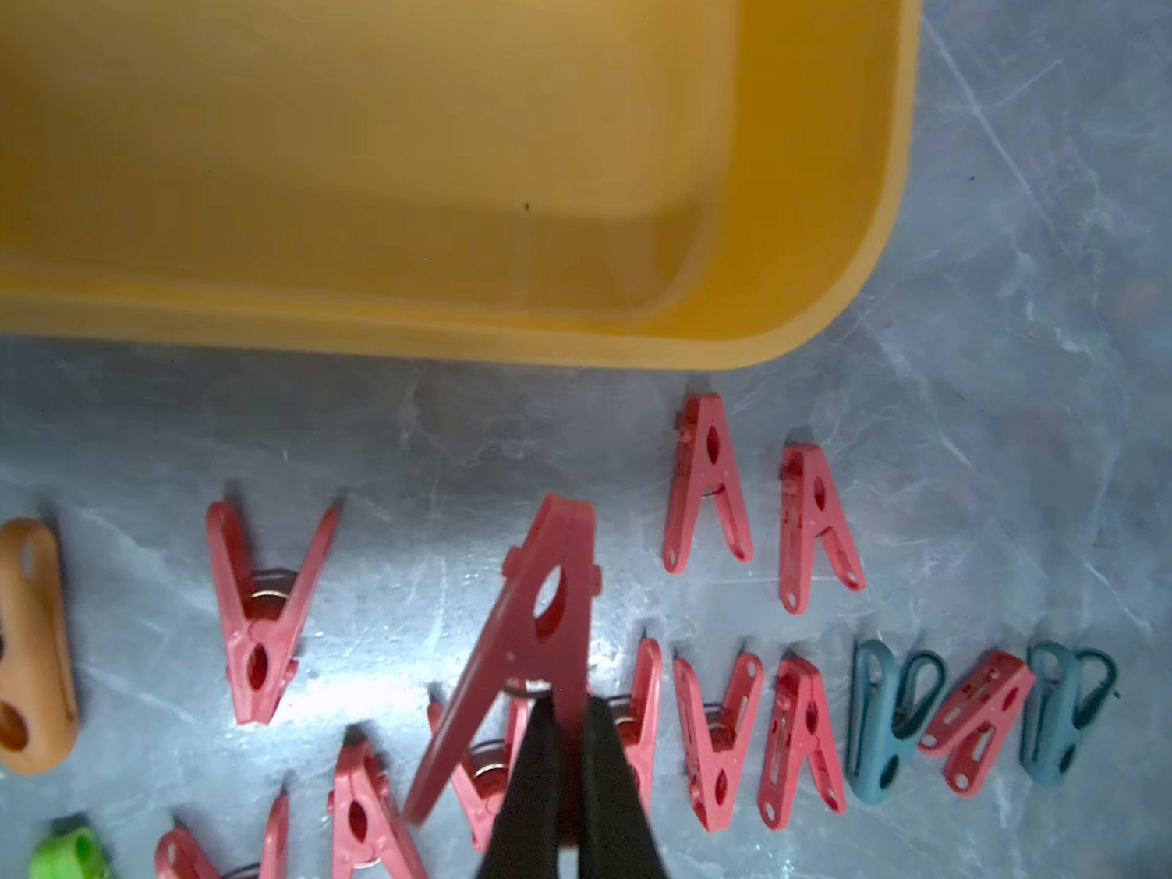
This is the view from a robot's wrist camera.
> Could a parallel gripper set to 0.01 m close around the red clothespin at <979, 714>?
No.
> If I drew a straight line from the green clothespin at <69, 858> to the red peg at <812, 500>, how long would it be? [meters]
0.234 m.
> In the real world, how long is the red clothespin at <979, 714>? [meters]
0.055 m.
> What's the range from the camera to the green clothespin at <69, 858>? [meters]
0.135 m.
